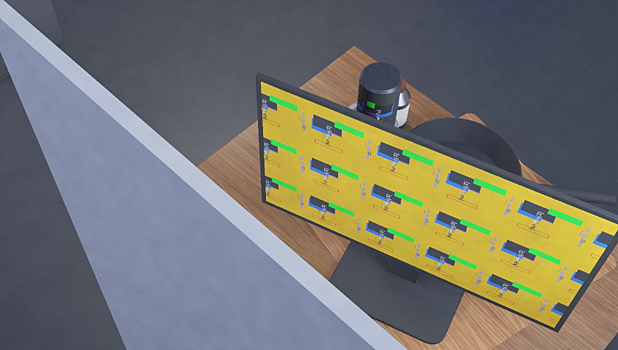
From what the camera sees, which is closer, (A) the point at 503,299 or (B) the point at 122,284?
(A) the point at 503,299

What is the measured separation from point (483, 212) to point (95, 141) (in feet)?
1.78

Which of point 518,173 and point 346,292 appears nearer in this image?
point 346,292

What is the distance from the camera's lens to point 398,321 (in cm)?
137.3

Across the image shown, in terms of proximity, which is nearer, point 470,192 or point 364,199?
point 470,192

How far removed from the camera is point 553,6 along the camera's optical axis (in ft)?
8.91

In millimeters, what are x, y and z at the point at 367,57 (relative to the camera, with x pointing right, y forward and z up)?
(126, 1730, 250)

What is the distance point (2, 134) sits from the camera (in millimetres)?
2365

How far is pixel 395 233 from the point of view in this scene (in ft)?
4.26

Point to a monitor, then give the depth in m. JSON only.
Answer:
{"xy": [425, 217], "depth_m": 1.225}

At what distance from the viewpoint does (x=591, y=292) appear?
142.3 centimetres

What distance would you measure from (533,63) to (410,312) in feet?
4.68

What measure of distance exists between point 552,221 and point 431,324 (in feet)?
1.19

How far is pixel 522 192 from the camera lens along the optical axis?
1.07m

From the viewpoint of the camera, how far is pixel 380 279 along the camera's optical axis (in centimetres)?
141.7

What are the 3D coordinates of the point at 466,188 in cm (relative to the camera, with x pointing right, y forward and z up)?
(21.8, 112.3, -1.9)

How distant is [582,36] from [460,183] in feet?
5.68

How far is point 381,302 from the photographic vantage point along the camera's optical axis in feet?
4.57
